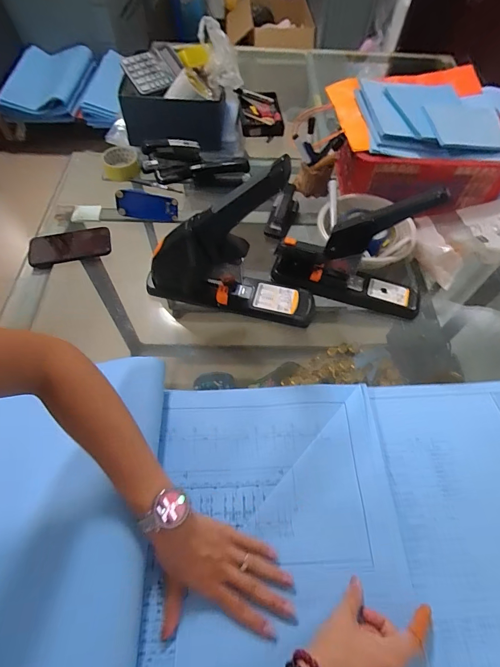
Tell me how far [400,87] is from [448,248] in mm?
413

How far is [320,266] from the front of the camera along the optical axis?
71.2cm

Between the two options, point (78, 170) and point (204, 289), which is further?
point (78, 170)

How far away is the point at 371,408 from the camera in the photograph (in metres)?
0.56

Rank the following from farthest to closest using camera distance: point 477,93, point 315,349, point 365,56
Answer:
point 365,56
point 315,349
point 477,93

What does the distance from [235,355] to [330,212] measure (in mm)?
846

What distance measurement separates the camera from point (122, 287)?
5.051 ft

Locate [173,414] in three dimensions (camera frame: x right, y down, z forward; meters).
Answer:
(-0.119, 0.126, 0.548)

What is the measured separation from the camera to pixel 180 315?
1793 mm

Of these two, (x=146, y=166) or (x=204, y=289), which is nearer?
(x=204, y=289)

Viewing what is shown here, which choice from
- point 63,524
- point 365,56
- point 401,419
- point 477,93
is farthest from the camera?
point 365,56

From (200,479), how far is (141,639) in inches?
7.11

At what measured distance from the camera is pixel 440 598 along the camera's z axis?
43.3 centimetres

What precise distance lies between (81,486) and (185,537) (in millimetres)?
140

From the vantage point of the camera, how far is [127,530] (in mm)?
438

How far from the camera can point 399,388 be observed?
1.950 ft

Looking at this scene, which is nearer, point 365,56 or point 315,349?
point 315,349

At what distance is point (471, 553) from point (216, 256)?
55.9 cm

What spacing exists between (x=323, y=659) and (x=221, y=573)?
0.13 m

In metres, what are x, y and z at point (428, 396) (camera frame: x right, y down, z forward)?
(0.290, 0.102, 0.575)

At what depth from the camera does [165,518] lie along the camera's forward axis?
0.39 metres

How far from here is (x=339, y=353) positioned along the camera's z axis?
1392 mm

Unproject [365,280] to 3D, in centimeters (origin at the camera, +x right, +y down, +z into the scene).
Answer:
(23.2, -10.7, 71.2)
